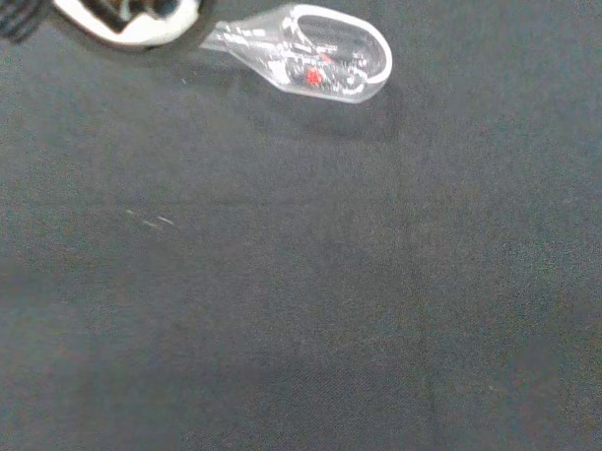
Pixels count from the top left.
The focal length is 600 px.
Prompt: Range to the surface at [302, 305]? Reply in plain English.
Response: The surface at [302, 305] is at a depth of 9.1 in.

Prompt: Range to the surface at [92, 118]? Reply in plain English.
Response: The surface at [92, 118] is at a depth of 10.5 in.

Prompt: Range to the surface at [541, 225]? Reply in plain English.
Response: The surface at [541, 225] is at a depth of 10.1 in.

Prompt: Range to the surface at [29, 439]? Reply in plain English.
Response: The surface at [29, 439] is at a depth of 8.1 in.

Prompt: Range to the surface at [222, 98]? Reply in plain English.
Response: The surface at [222, 98] is at a depth of 10.8 in.

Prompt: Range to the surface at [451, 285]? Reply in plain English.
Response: The surface at [451, 285] is at a depth of 9.5 in.

